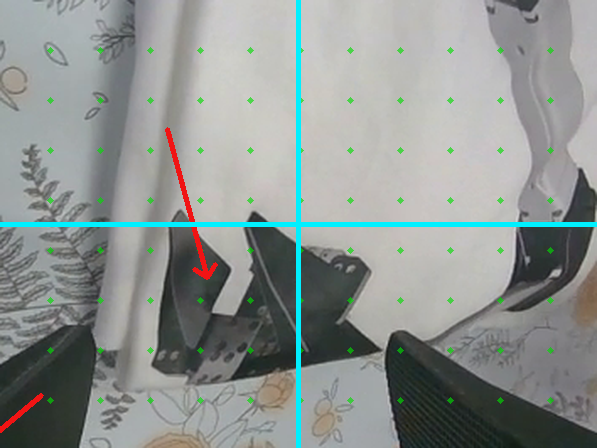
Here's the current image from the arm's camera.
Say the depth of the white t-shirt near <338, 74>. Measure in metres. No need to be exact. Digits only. 0.22
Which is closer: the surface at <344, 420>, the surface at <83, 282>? surface at <83, 282>
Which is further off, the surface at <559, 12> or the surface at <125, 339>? surface at <559, 12>
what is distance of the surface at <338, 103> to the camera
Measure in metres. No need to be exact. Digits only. 0.22
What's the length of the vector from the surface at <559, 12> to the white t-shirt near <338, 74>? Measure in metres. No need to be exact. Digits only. 0.11
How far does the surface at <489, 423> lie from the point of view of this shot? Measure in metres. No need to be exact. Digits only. 0.09
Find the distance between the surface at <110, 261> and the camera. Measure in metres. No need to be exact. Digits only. 0.20
